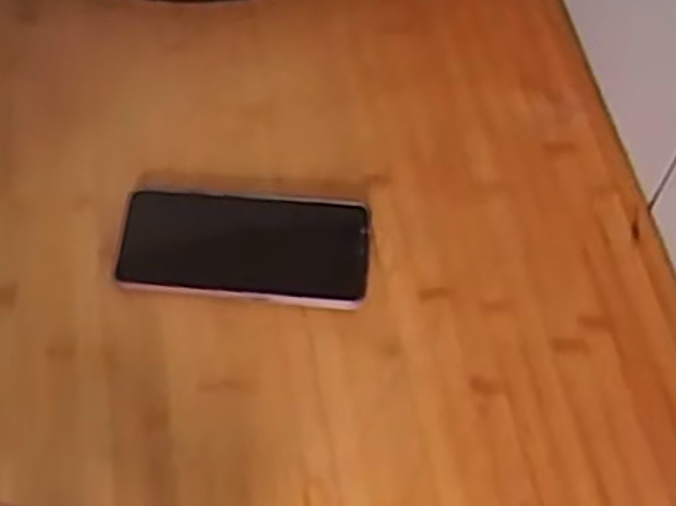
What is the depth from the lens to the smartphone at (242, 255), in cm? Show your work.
Edges: (120, 235), (371, 256)
True span across the view: about 16.7 cm
Span in pixels = sqrt((371 - 120)^2 + (256 - 235)^2) = 252 px
Focal length: about 960 px
Depth = focal length * true span / span in pixels = 960 * 16.7 / 252 = 63.6 cm
